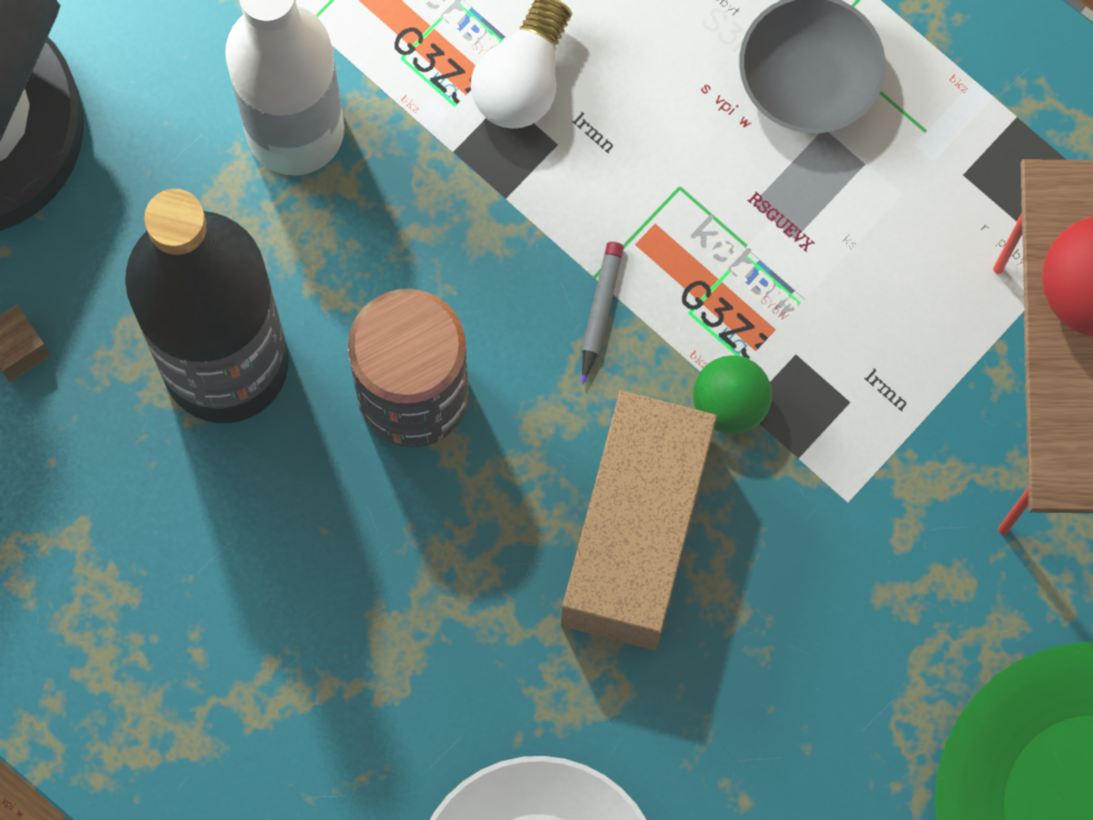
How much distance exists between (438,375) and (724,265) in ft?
0.754

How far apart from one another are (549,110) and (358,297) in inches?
6.46

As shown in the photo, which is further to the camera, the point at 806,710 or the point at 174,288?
the point at 806,710

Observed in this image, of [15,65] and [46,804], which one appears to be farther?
[46,804]

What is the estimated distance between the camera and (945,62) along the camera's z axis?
2012 mm

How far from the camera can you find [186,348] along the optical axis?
178.3cm

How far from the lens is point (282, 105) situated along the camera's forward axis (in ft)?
6.113

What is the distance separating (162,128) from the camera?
6.556ft

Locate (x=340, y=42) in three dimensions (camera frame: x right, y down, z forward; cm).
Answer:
(-12.6, -22.4, 201.2)

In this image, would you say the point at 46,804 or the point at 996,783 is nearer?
the point at 996,783

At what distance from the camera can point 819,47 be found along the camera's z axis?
201.0 cm

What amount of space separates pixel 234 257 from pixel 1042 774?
56.1 centimetres

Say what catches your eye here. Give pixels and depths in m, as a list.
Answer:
- cube (18, 344): 1.937 m

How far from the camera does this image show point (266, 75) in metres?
1.838

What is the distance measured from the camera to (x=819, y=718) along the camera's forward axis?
192.0cm

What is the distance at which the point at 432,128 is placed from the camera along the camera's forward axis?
200.0cm

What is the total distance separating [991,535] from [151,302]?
0.525 meters

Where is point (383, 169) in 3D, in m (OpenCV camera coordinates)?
(-0.098, -0.145, 1.994)
